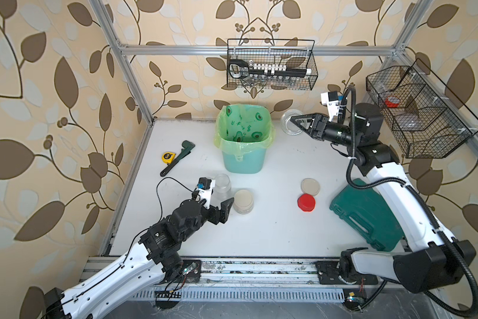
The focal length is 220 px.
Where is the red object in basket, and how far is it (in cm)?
(393, 101), 81.7 cm
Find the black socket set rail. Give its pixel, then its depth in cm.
(238, 68), 85.4 cm
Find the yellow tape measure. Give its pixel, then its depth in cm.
(167, 157), 103.5 cm
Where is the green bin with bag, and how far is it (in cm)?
(244, 132), 104.3 cm
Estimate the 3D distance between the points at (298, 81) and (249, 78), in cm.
19.9
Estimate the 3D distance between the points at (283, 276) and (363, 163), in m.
0.495
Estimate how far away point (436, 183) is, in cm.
74.6
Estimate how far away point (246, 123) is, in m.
0.997
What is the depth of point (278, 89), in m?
1.137
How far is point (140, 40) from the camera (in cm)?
92.2
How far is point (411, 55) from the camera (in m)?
0.870
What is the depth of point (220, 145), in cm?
82.7
